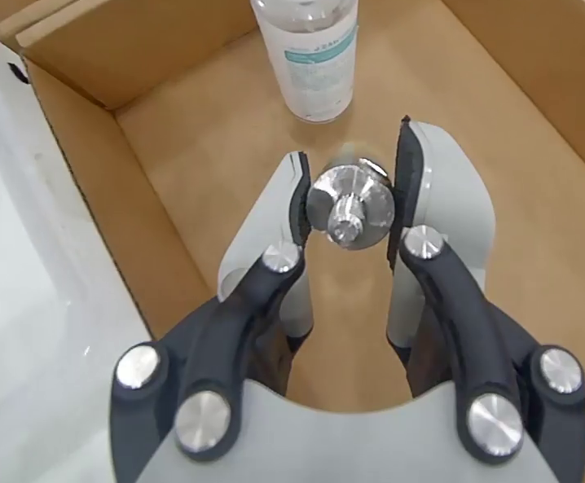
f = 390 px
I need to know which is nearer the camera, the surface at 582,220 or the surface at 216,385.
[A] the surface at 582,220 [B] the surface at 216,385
B
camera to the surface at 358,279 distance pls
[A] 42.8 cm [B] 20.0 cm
B
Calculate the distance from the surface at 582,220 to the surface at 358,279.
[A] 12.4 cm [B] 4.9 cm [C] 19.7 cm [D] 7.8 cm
A
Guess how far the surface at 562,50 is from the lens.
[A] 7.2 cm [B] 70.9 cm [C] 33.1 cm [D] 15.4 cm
D
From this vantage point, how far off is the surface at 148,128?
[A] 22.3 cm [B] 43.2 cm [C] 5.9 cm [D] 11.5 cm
A
